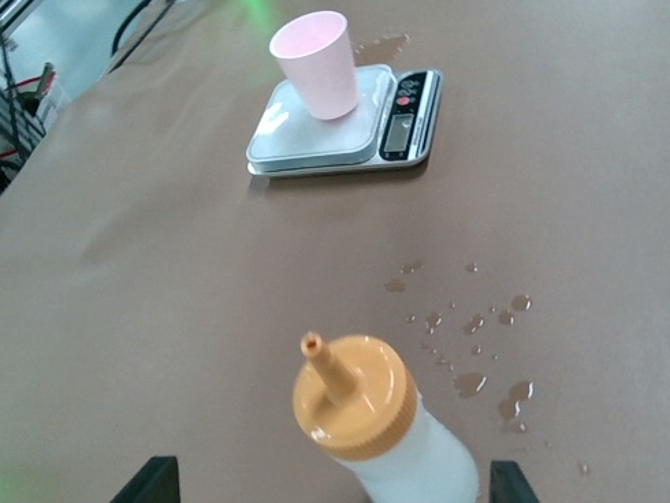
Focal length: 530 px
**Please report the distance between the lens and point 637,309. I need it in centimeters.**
Its depth is about 36.4 centimeters.

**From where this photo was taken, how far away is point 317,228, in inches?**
I'd say 20.8 inches.

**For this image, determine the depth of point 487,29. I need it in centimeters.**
Around 63.7 centimeters.

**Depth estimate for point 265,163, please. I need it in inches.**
Somewhere near 22.3 inches.

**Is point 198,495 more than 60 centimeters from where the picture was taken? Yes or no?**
No

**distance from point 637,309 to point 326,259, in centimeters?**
Just about 26.7 centimeters.

